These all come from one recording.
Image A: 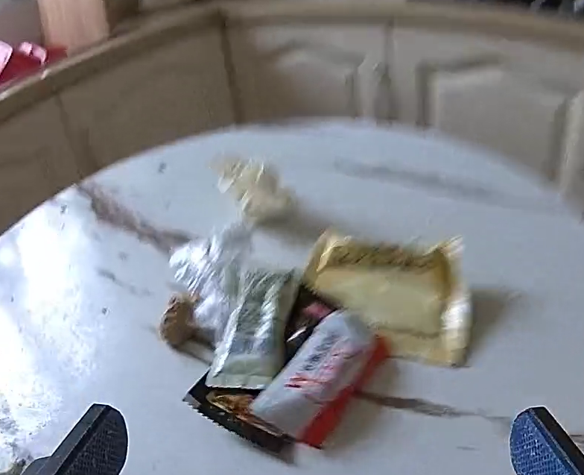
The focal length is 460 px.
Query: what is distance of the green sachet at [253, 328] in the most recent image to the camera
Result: 0.245 metres
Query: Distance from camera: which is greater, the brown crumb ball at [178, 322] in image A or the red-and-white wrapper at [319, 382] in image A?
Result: The brown crumb ball
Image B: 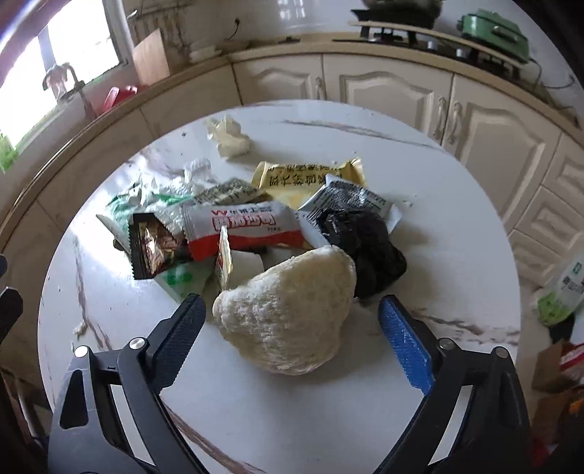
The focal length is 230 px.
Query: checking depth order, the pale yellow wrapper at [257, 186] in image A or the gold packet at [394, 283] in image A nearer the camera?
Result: The gold packet
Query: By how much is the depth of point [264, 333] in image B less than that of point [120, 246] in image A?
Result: 0.277 metres
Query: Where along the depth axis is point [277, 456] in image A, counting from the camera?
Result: 0.200 metres
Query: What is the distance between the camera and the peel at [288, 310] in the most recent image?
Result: 0.088 metres
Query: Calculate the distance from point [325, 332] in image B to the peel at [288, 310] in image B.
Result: 0.022 metres
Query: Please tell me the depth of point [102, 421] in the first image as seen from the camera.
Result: 0.091 metres
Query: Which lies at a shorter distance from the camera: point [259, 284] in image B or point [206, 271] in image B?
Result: Point [259, 284] in image B
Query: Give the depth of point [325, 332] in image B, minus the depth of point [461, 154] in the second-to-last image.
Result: -0.325 metres
